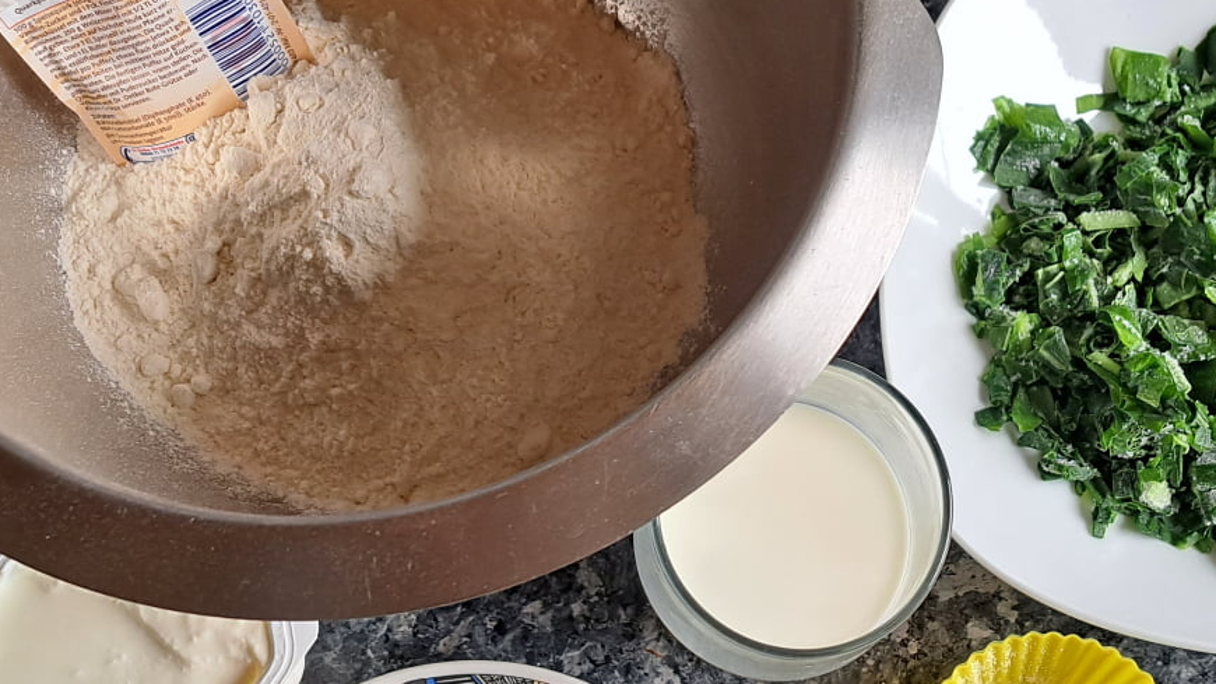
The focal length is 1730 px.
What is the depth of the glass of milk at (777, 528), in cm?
46.1
